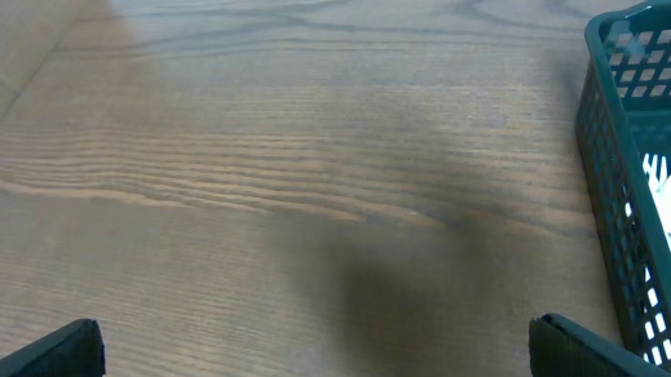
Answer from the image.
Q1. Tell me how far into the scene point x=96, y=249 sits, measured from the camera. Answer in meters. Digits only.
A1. 0.359

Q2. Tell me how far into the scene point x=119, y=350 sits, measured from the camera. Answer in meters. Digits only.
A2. 0.305

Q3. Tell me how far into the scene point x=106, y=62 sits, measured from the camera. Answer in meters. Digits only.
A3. 0.510

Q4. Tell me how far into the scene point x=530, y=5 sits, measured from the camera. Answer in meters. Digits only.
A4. 0.418

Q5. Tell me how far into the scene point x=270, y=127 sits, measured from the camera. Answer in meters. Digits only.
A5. 0.396

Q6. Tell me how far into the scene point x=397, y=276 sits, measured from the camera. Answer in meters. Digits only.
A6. 0.295

